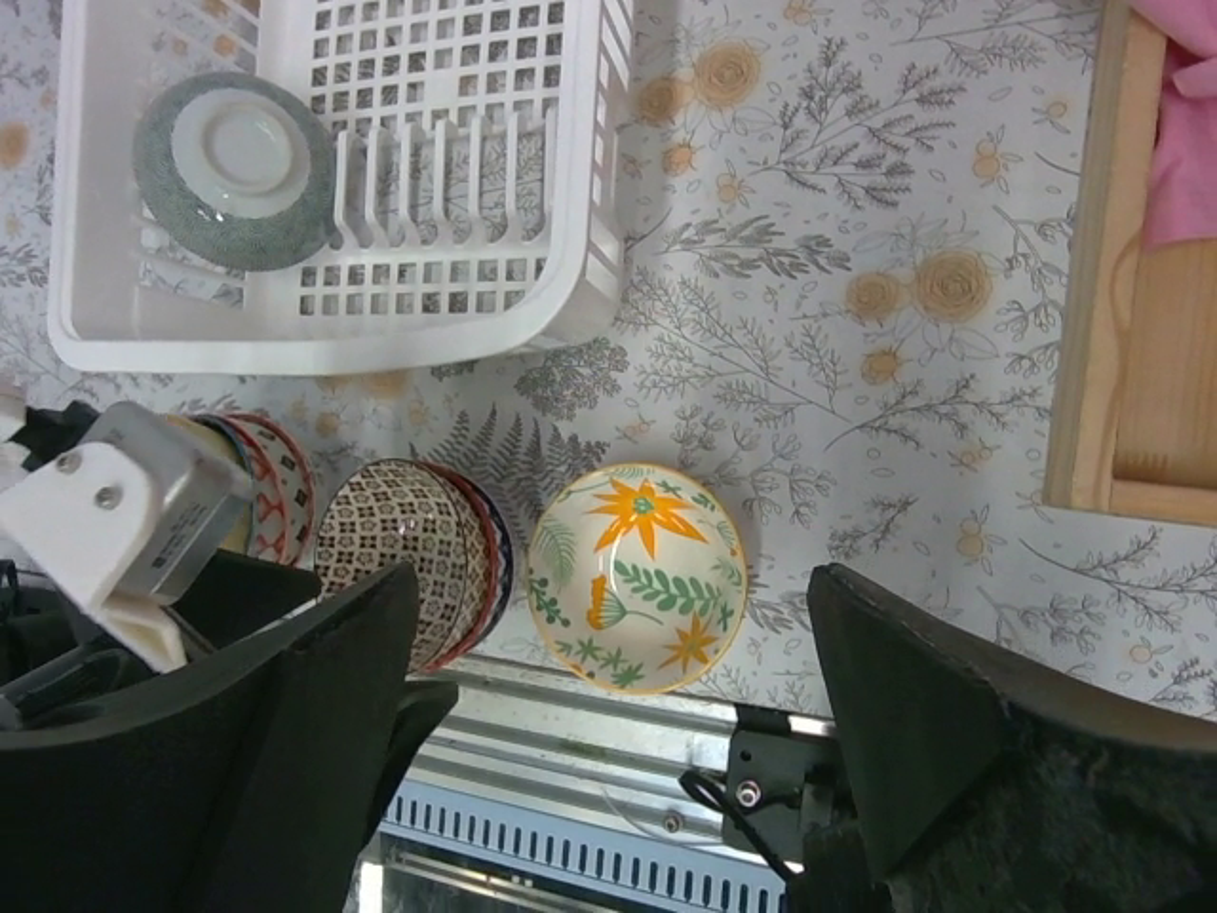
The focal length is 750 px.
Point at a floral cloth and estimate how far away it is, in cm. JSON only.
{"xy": [847, 189], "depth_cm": 41.9}
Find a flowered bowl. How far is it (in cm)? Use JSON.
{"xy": [636, 556], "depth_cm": 44.4}
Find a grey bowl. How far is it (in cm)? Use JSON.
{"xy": [272, 242], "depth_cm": 43.9}
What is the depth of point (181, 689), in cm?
8.4
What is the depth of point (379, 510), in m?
0.406
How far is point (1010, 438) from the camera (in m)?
0.392
